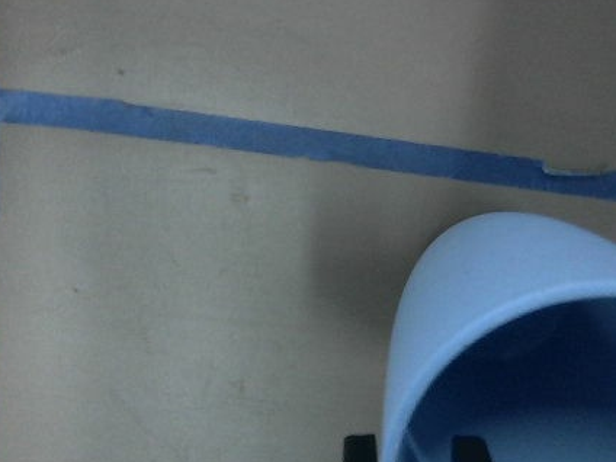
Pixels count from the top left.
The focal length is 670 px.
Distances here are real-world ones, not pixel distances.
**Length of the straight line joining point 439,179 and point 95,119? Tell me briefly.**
~11.0 centimeters

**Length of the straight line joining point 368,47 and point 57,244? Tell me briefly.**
~11.9 centimeters

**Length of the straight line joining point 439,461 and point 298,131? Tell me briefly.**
~10.7 centimeters

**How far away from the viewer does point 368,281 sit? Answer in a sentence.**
Point 368,281 sits about 22.3 centimeters away.

